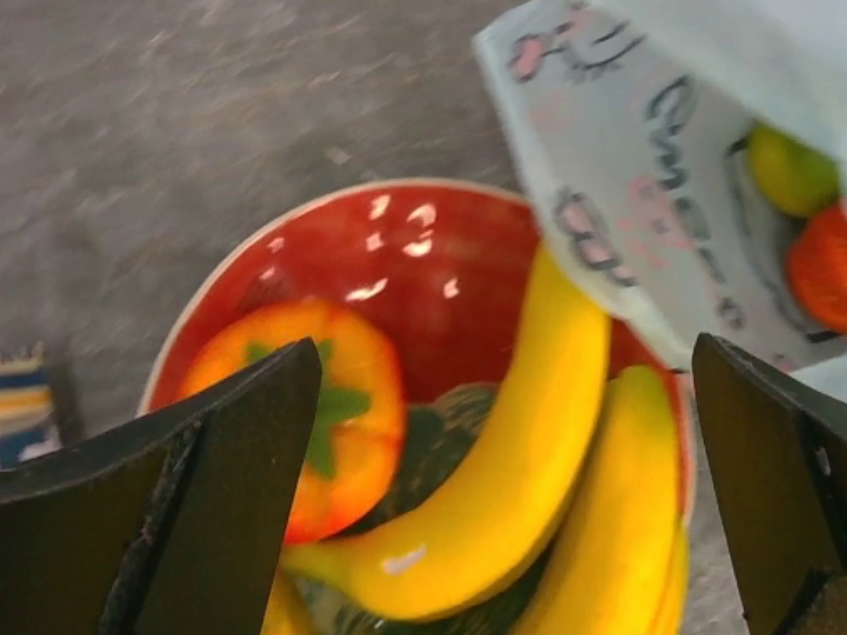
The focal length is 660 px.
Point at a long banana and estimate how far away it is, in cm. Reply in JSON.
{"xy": [457, 550], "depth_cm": 20.1}
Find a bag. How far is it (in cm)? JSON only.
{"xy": [827, 5], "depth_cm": 16.4}
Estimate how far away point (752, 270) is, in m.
0.33
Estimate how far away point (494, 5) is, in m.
0.33
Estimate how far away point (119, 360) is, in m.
0.25
